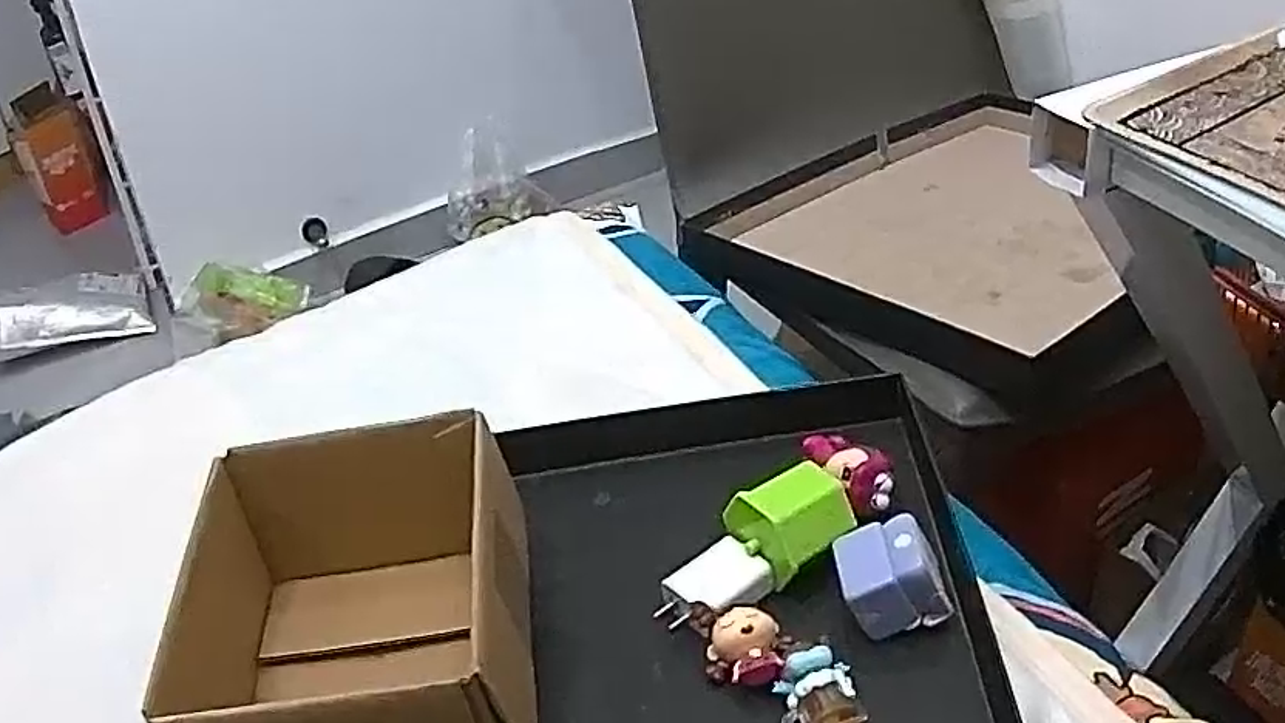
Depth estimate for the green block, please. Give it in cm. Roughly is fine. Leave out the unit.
58

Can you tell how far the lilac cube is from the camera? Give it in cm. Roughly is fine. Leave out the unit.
54

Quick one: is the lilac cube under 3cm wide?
No.

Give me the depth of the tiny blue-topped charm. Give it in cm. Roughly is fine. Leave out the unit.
52

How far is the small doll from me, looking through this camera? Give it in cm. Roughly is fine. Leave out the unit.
55

